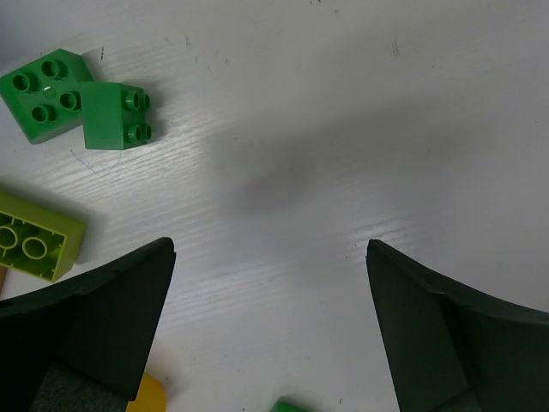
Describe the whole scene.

Two green toy bricks lie touching each other at the upper left, with a lime brick below them at the left edge. Two black gripper fingers reach in from the lower corners, and parts of a yellow object and another green object show at the bottom. Most of the pale surface is empty.

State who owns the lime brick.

Can't tell from the photo.

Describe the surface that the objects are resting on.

It is a smooth, pale grey surface with faint streaks and small dark marks.

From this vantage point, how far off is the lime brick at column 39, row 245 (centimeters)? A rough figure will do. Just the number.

19

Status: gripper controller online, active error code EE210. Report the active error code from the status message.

The active error code is EE210.

